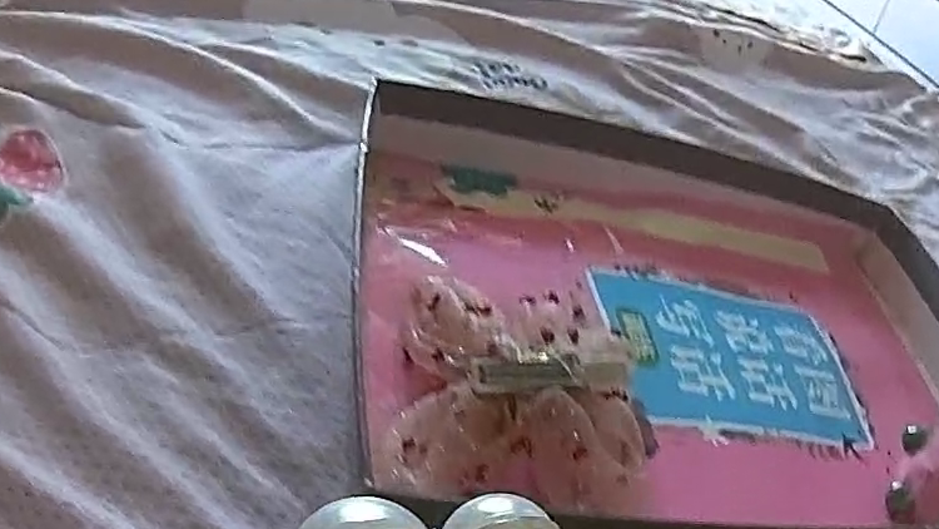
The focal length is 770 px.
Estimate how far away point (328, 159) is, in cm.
34.4
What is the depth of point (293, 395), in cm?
23.5
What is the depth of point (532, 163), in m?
0.361
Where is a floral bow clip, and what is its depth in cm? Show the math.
Position in the image: (535, 390)
Endpoints: (420, 382), (637, 413)
Span in the image = √((637 − 420)² + (413 − 382)²) = 219 px
Physical span ≈ 6.8 cm
Depth = focal length × physical span ÷ span in the image = 770 × 6.8 ÷ 219 = 23.9 cm
